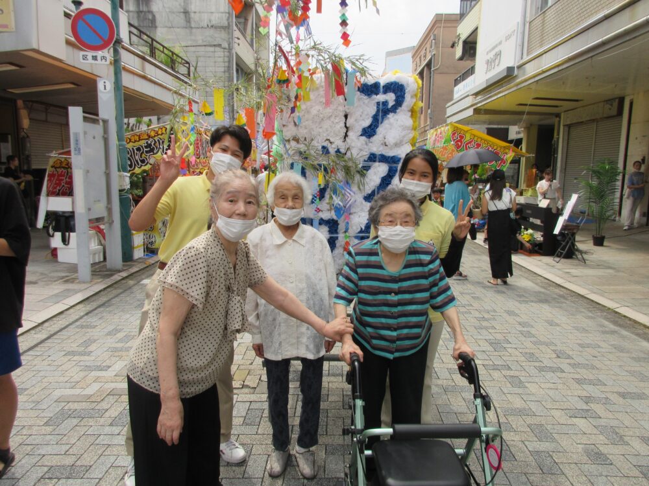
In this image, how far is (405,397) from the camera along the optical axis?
7.49 feet

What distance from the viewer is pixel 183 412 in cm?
176

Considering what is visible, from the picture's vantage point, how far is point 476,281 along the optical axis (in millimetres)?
7332

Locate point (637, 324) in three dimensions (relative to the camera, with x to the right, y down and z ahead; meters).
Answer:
(3.72, 0.97, 5.24)

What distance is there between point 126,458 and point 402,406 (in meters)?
1.73

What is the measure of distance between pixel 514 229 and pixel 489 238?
40 centimetres

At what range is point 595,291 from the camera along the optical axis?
21.5 feet

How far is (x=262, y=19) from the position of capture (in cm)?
277

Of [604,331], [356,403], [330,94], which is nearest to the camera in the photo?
[356,403]

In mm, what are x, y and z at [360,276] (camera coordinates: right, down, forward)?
(181, 168, 2213)

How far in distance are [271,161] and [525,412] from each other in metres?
2.66

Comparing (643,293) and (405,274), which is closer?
(405,274)

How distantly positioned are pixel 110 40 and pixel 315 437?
6.17 meters

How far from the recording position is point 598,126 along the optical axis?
14.7m

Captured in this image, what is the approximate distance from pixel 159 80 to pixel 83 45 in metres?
7.13

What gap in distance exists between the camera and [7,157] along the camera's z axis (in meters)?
10.6

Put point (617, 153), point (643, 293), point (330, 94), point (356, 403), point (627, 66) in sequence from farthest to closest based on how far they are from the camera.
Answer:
point (617, 153), point (627, 66), point (643, 293), point (330, 94), point (356, 403)

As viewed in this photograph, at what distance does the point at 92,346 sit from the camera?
4.41 metres

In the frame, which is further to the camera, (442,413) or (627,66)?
(627,66)

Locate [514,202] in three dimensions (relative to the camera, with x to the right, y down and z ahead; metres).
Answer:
(3.11, -0.66, 7.20)

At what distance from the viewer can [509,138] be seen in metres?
24.9

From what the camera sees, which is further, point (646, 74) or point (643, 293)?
point (646, 74)

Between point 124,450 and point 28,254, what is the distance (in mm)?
1339
